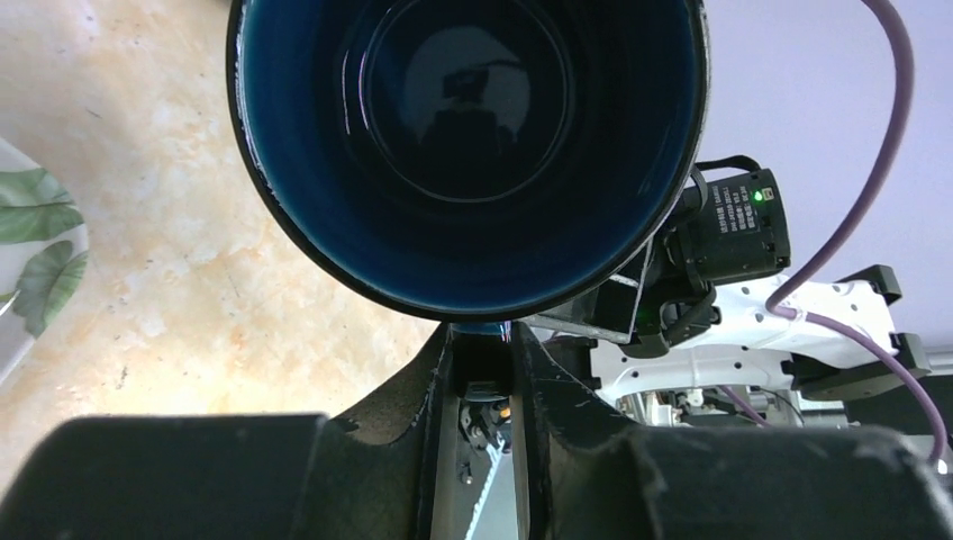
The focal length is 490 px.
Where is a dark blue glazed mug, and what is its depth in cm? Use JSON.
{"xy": [468, 132], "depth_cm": 14.2}
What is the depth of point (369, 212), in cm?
12.9
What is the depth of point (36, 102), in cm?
24.2
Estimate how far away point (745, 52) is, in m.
0.629
